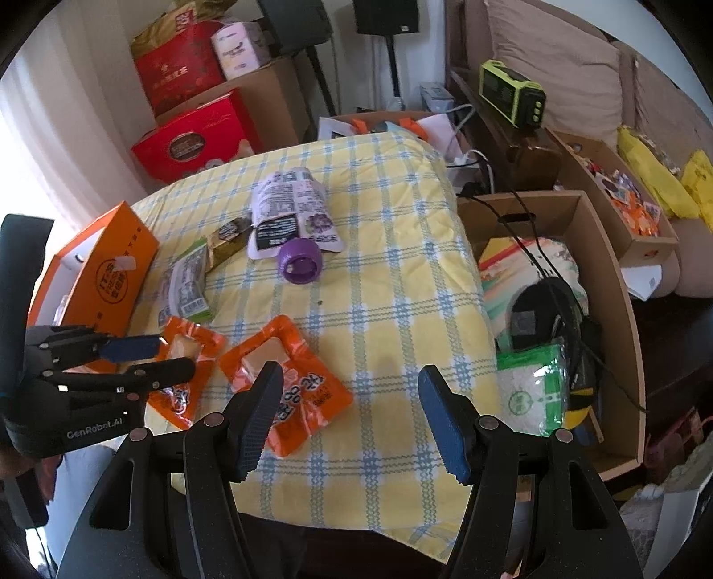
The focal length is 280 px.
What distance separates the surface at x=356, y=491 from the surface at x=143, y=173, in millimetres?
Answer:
826 mm
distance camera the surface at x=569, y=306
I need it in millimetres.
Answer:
286 mm
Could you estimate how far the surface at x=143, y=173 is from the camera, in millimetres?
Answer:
533 mm
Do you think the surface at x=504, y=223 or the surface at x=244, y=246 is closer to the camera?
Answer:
the surface at x=244, y=246
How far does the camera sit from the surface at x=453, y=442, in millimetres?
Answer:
72 mm
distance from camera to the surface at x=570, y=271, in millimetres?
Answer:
307 mm
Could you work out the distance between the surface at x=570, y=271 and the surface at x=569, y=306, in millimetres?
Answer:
60 mm
